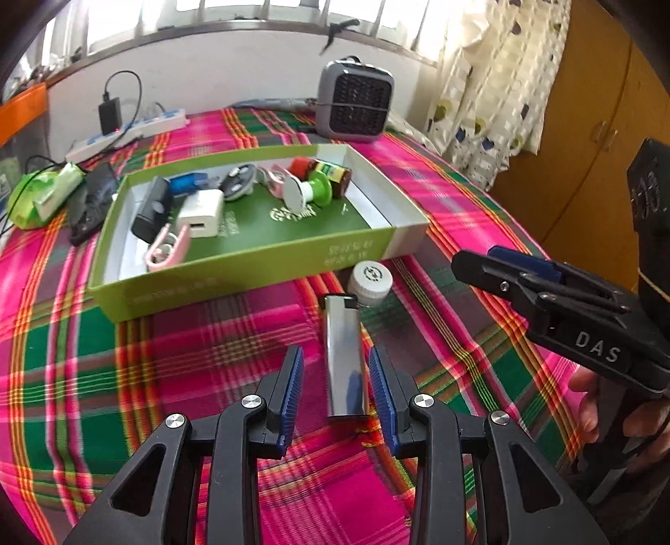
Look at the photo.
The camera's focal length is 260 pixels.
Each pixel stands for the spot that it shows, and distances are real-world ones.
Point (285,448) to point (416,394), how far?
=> 1.9 inches
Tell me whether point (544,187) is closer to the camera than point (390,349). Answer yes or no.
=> no
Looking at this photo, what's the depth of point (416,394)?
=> 3.2 inches
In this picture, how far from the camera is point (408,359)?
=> 5.8 inches
